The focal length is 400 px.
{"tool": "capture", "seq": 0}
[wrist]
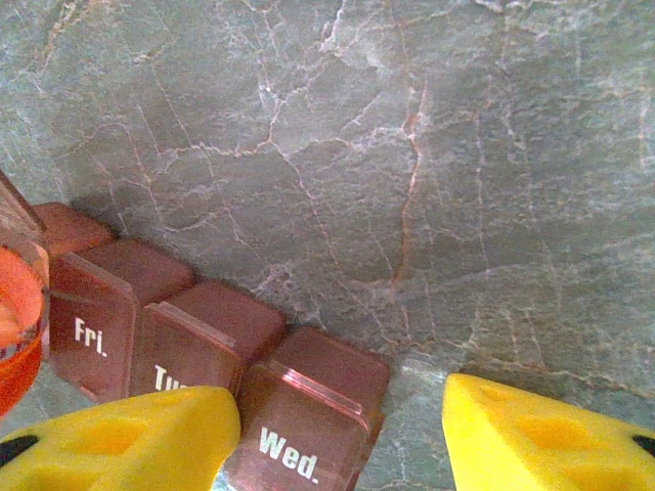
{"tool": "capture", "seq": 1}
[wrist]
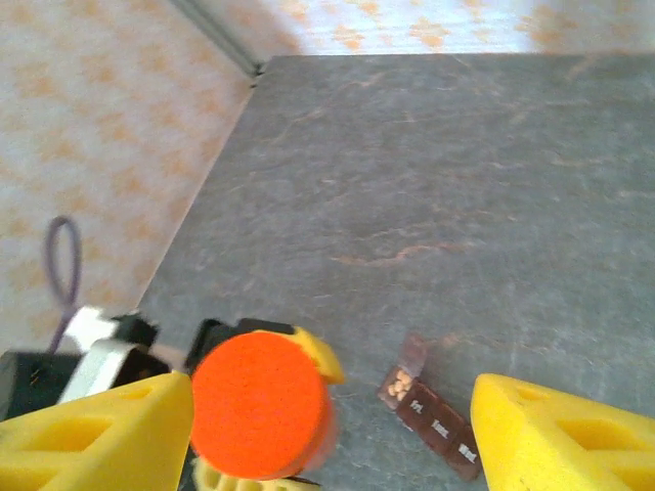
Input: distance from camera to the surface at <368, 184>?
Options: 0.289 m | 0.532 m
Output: 0.532 m
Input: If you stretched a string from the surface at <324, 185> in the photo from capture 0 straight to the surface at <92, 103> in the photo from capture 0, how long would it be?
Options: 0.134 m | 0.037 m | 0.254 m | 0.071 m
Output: 0.071 m
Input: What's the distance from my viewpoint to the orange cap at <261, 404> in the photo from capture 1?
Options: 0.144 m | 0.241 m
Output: 0.144 m
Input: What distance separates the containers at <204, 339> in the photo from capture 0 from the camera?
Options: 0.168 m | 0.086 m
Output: 0.086 m
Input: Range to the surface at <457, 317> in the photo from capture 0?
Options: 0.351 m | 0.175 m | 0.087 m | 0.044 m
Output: 0.087 m
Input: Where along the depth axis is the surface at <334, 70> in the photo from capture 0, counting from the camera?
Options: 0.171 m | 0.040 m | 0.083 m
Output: 0.083 m
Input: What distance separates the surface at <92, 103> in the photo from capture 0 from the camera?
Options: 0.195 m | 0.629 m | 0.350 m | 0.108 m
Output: 0.108 m
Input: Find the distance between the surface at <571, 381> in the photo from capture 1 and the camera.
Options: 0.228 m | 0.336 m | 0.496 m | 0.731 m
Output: 0.336 m
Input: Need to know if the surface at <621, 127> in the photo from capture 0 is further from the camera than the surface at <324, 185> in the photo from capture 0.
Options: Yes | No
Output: No
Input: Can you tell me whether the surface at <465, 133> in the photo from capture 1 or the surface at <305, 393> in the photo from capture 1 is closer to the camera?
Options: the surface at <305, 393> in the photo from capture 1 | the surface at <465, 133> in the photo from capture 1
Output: the surface at <305, 393> in the photo from capture 1
